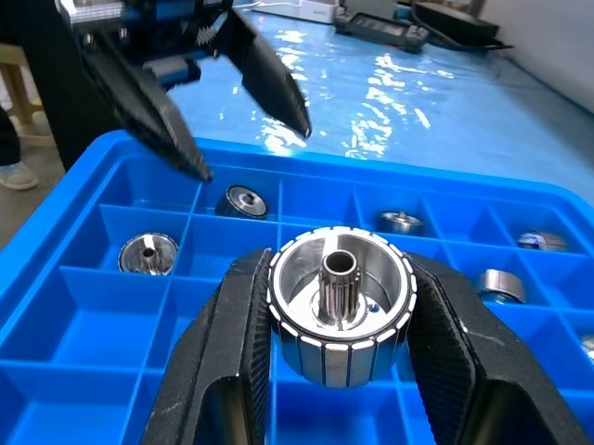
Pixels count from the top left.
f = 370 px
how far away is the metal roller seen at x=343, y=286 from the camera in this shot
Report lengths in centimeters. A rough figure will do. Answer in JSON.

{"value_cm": 8}

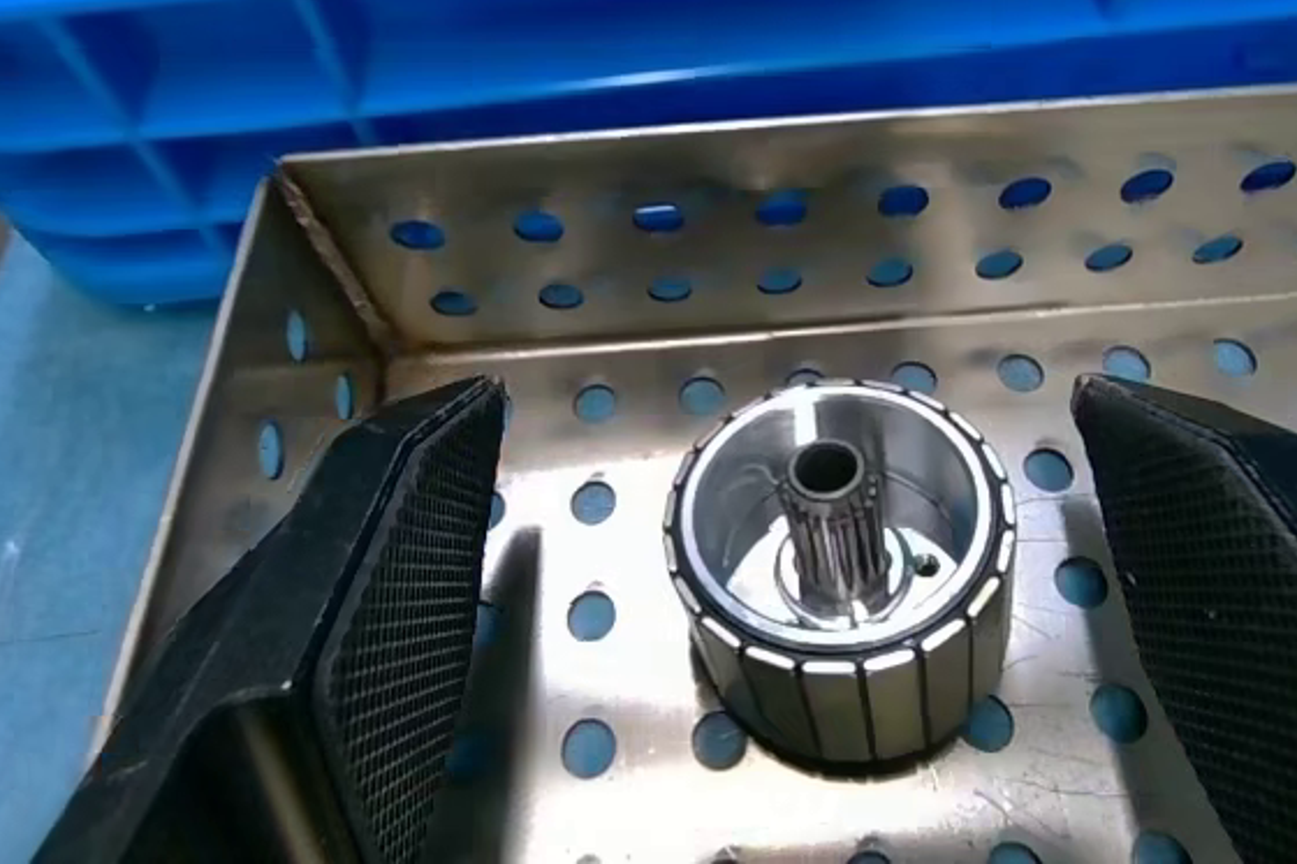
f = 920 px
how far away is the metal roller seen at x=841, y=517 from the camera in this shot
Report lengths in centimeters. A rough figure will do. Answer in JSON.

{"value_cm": 9}

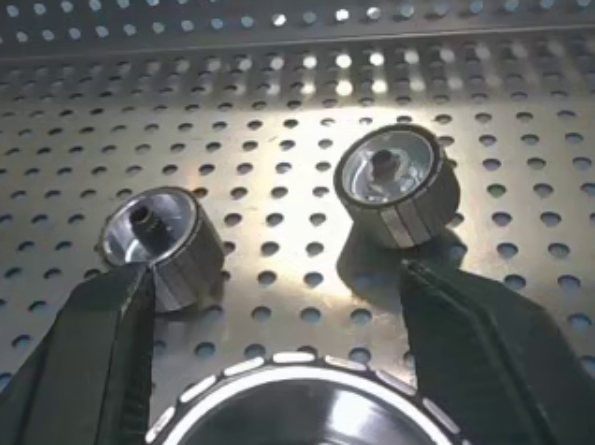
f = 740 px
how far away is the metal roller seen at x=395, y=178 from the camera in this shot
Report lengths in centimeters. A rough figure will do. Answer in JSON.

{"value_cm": 22}

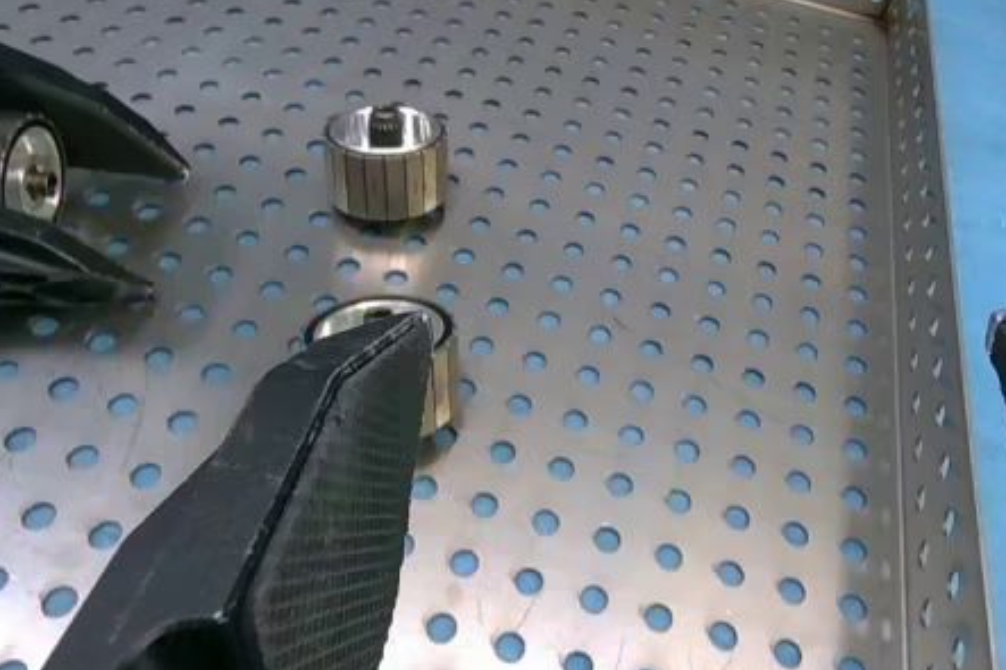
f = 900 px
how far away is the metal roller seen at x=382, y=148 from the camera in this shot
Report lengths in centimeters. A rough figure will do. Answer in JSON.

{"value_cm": 25}

